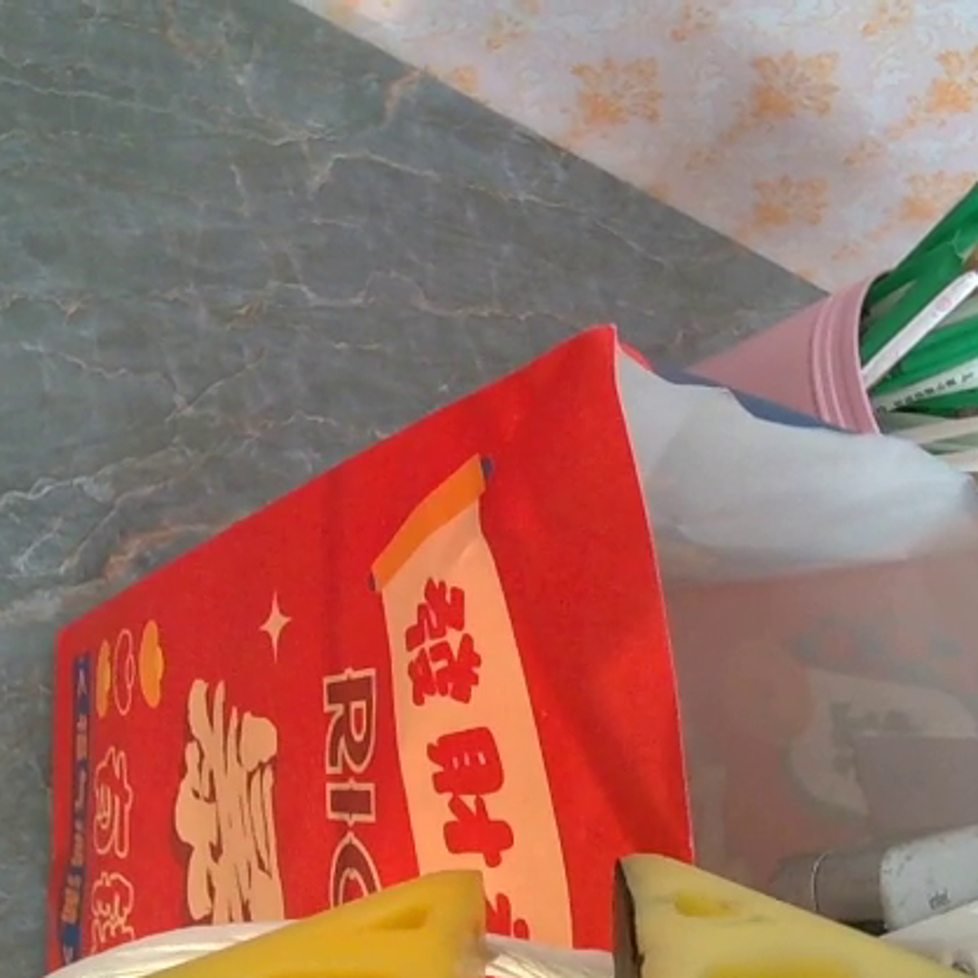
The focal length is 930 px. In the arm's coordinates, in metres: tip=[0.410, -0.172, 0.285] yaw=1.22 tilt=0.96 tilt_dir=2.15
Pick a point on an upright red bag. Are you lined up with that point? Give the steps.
Upright red bag: pixel (341, 704)
Spot straight below the gripper: (19, 846)
Offset right in the picture: about 0.004 m
Offset up in the picture: about 0.026 m
Picture right, in the arm's axes = (cos(yaw), sin(yaw)) = (cos(1.22), sin(1.22)) = (0.344, 0.939)
Picture up, in the arm's axes = (-sin(yaw), cos(yaw)) = (-0.939, 0.344)
Move = offset right * picture right + offset up * picture up = 0.004 * (0.344, 0.939) + 0.026 * (-0.939, 0.344) = (-0.023, 0.013) m
Goal = tip + move = (0.410, -0.172) + (-0.023, 0.013) = (0.387, -0.159) m
Distance to move = sqrt((-0.023)^2 + 0.013^2) = 0.026 m
Lined up (within 0.02 m)? 0.026 >= 0.02, so no
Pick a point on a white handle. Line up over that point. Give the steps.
White handle: pixel (547, 955)
Spot straight below the gripper: (19, 846)
Offset right in the picture: about 0.004 m
Offset up in the picture: about -0.006 m
Picture right, in the arm's axes = (cos(yaw), sin(yaw)) = (cos(1.22), sin(1.22)) = (0.344, 0.939)
Picture up, in the arm's axes = (-sin(yaw), cos(yaw)) = (-0.939, 0.344)
Move = offset right * picture right + offset up * picture up = 0.004 * (0.344, 0.939) + (-0.006) * (-0.939, 0.344) = (0.007, 0.002) m
Goal = tip + move = (0.410, -0.172) + (0.007, 0.002) = (0.417, -0.170) m
Distance to move = sqrt(0.007^2 + 0.002^2) = 0.007 m
Lined up before the move (within 0.02 m)? 0.007 < 0.02, so yes
